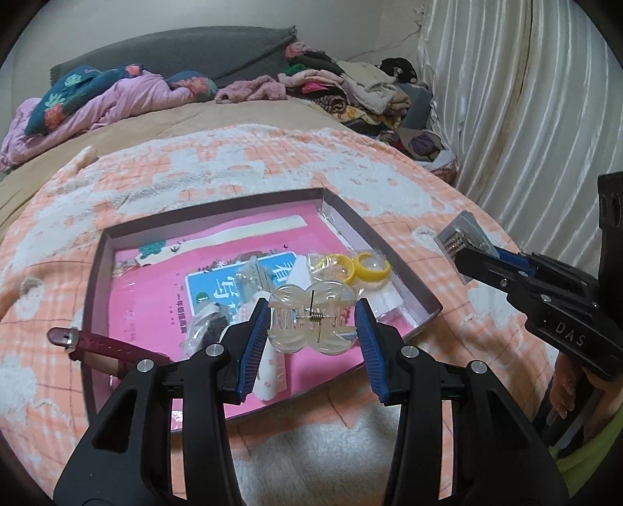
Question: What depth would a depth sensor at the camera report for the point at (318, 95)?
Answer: 135.2cm

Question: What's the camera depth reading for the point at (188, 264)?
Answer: 23.1cm

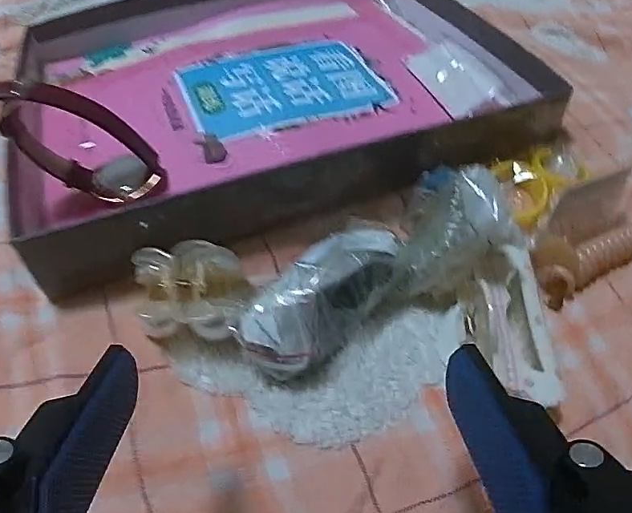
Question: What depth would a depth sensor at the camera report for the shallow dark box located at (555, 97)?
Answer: 24.5cm

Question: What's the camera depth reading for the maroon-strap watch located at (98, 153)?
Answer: 25.0cm

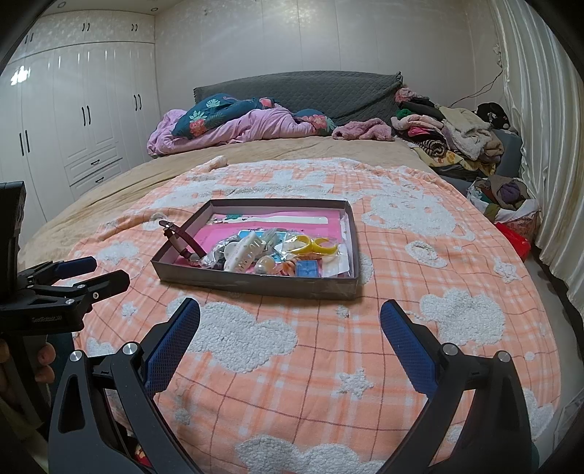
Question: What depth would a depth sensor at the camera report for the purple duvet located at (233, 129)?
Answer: 145.5cm

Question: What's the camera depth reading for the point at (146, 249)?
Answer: 39.1cm

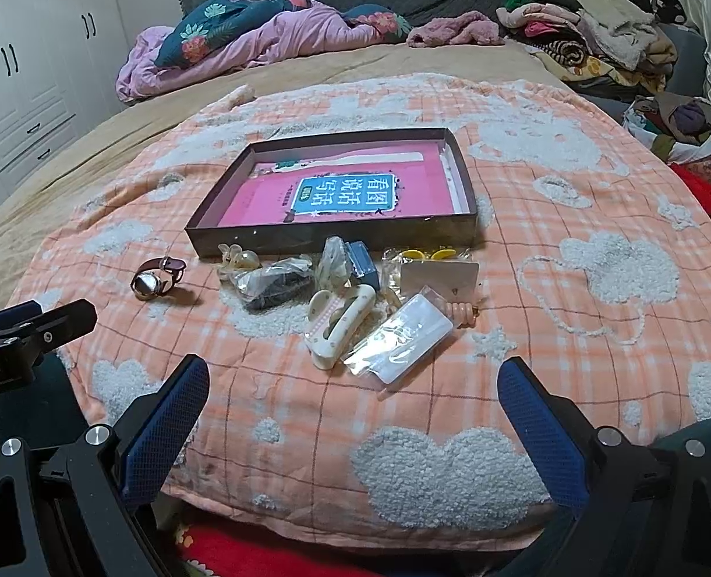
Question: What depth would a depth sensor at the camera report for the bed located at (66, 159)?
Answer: 93.4cm

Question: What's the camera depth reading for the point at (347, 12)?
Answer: 133.3cm

